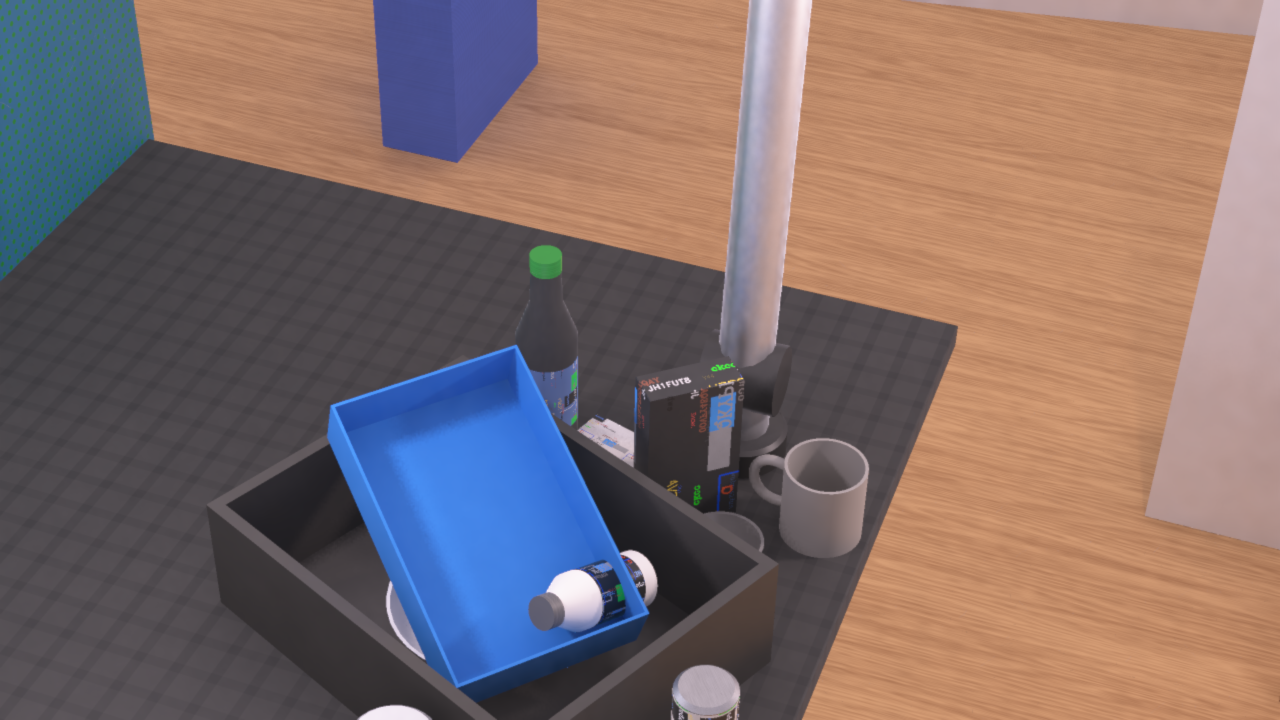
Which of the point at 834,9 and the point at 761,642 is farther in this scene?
the point at 834,9

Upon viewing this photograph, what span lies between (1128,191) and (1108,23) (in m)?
0.67

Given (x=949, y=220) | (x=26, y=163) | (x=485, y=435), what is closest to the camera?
(x=485, y=435)

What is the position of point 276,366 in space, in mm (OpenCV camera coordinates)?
(-376, 7, 2157)

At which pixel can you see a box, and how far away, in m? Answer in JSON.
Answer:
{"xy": [691, 432], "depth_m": 1.909}

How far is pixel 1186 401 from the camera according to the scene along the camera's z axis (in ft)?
10.52

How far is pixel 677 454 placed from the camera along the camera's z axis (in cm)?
192.0

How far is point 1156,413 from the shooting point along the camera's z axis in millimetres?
3575

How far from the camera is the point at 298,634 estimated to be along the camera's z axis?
179.8cm

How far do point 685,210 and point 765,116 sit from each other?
220.1 cm

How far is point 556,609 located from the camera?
5.657ft

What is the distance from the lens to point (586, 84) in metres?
4.39

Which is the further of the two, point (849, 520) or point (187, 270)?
point (187, 270)

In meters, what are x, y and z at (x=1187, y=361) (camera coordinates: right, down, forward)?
(0.831, 0.002, 3.163)

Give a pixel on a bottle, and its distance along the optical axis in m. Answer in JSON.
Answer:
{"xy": [550, 336], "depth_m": 1.955}

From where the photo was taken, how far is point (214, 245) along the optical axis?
2.32 metres

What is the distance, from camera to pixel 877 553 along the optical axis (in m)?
3.29

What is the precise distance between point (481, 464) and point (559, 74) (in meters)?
2.67

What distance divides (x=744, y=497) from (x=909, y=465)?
58.52 inches
